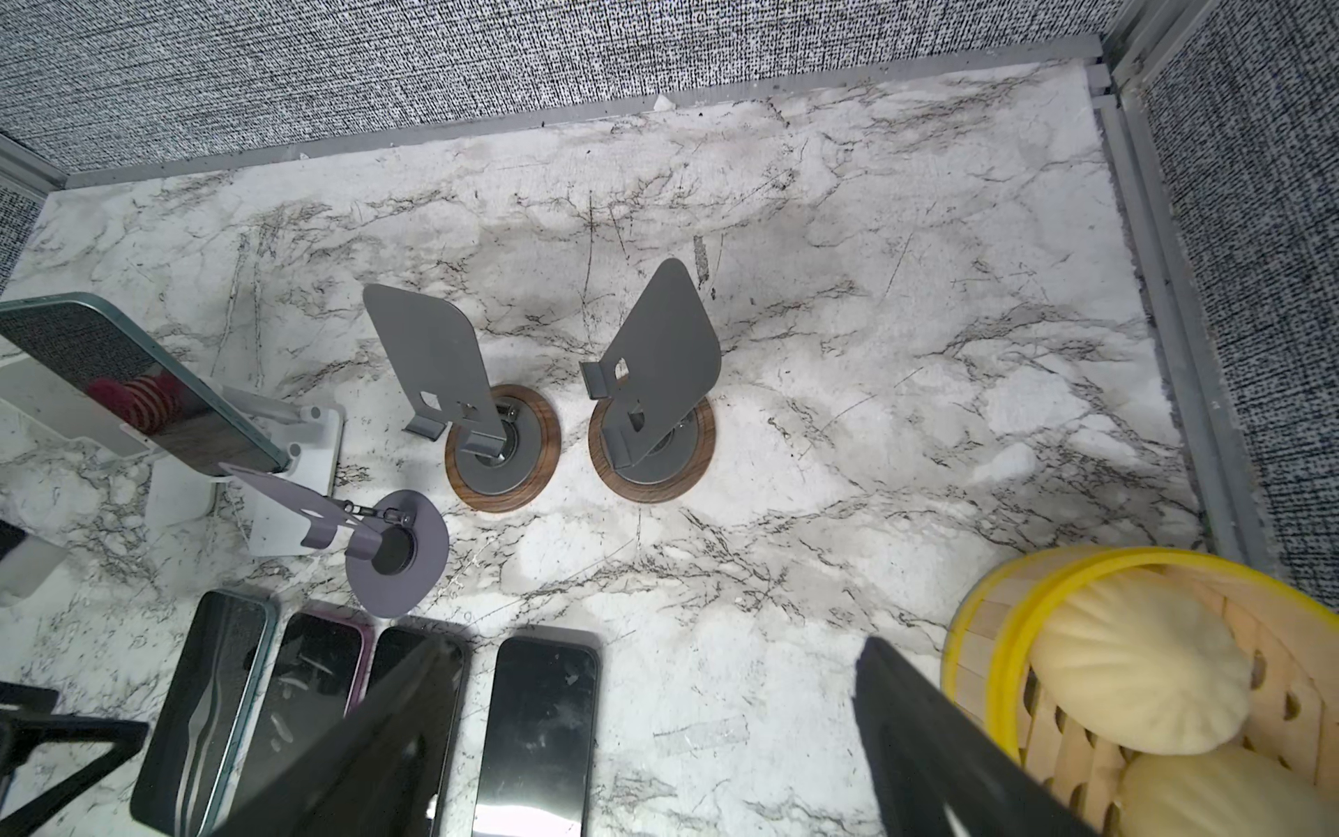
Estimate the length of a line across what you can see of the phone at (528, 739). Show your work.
Physical size ≈ 7.3 cm
Opposite edges: (485, 735), (593, 747)
Size in the image = √((593 - 485)² + (747 - 735)²) = 109 px
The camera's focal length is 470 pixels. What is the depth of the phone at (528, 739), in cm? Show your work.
Depth = focal length · physical size / size in the image = 470 · 7.3 / 109 = 31.5 cm
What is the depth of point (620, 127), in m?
0.438
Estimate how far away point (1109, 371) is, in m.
0.303
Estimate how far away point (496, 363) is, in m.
0.393
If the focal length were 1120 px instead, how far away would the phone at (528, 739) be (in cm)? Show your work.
Depth = focal length · physical size / size in the image = 1120 · 7.3 / 109 = 75.0 cm
